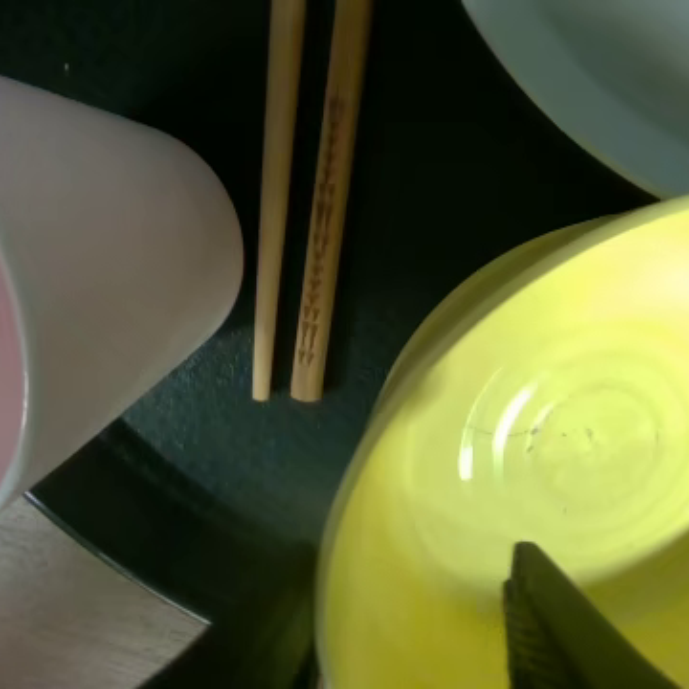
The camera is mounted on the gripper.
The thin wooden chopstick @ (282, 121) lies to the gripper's left.
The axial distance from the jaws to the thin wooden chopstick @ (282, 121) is 0.08 m.
